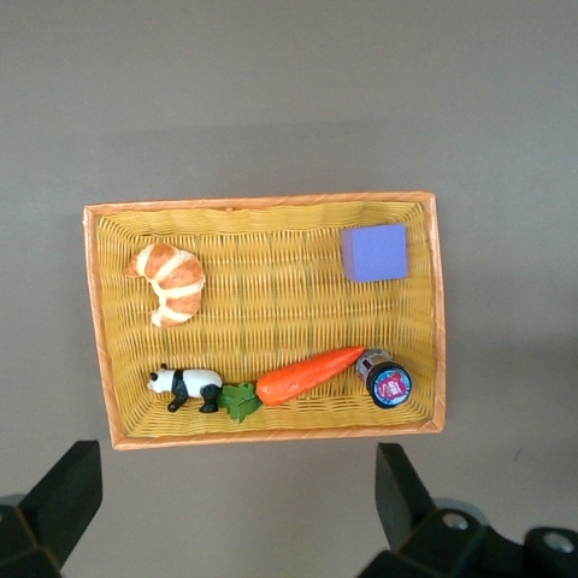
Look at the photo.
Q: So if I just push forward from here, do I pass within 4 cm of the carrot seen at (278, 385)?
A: no
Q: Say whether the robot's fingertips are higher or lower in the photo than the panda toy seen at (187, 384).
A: lower
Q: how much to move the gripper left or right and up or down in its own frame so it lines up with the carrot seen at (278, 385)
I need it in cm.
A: right: 2.3 cm and down: 8.4 cm
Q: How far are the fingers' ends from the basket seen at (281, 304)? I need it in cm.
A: 43.1 cm
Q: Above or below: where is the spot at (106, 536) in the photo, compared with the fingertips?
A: below
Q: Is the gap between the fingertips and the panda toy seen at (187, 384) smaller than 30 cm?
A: no
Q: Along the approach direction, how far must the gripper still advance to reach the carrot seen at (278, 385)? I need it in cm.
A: 39.5 cm
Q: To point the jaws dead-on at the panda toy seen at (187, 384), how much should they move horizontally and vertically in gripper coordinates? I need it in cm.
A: left: 8.8 cm and down: 8.3 cm
